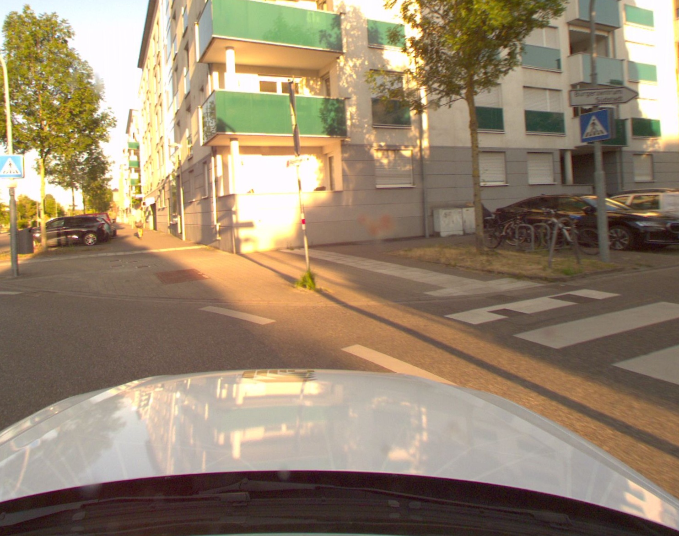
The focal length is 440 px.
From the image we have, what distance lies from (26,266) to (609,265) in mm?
14723

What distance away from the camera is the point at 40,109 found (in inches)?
541

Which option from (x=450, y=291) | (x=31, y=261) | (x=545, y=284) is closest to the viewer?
(x=450, y=291)

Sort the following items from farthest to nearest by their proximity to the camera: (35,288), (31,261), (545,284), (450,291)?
1. (31,261)
2. (35,288)
3. (545,284)
4. (450,291)

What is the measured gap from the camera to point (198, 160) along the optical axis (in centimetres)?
1717

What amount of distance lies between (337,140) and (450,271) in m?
7.17

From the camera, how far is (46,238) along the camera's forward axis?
1588 centimetres

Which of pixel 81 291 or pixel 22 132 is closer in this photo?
pixel 81 291

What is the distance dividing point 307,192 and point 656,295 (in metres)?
9.25

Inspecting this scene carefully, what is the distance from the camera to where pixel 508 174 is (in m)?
19.1

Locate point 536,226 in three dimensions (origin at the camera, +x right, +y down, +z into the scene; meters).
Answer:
(4.75, -1.09, 11.84)

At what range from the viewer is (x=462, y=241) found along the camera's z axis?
14440mm

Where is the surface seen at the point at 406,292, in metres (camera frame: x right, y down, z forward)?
(1.02, 0.37, 7.57)

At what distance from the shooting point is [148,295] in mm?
7745

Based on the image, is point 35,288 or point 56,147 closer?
point 35,288

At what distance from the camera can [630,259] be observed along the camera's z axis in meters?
10.3

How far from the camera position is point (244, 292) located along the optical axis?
7.67 m

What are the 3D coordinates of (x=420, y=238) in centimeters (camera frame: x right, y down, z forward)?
(273, -109, 1630)

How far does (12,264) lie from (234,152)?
7982 millimetres

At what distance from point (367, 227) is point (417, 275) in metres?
6.71

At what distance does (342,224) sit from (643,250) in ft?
25.8

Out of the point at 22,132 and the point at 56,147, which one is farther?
the point at 56,147

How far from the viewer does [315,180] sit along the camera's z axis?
52.2 ft
